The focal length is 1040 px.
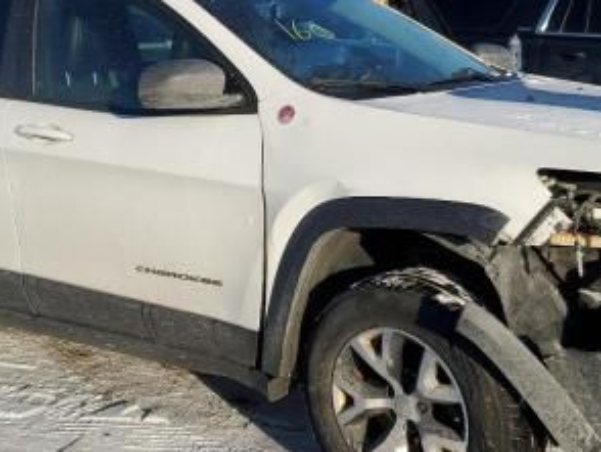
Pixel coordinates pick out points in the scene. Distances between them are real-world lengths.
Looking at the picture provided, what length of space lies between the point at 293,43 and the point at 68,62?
0.92 m

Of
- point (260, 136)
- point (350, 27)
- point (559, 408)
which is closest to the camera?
point (559, 408)

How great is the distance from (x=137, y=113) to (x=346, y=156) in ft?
2.91

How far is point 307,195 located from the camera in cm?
339

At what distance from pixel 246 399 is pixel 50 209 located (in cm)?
119

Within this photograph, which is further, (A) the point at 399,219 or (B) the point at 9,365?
(B) the point at 9,365

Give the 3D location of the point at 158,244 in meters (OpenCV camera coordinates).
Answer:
(-0.51, 0.07, 3.73)

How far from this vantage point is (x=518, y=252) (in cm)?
313

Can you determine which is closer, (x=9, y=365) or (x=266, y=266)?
(x=266, y=266)

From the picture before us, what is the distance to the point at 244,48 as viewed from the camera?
365 centimetres

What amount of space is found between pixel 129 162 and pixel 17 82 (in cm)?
73

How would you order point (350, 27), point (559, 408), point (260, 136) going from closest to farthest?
point (559, 408), point (260, 136), point (350, 27)

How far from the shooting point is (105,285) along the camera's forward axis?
392cm

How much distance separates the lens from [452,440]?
3198 mm

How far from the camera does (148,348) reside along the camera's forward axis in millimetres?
3909

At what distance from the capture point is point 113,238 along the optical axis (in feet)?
12.6

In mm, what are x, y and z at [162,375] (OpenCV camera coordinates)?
(-638, 690, 4753)

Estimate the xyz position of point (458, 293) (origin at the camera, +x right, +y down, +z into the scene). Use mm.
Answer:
(486, 208, 3177)

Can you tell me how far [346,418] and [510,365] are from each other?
2.10ft

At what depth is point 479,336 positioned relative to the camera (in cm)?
301

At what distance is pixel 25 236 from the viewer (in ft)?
13.5

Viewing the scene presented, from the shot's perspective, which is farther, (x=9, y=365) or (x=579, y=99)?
(x=9, y=365)

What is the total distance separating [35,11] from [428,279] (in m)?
2.01
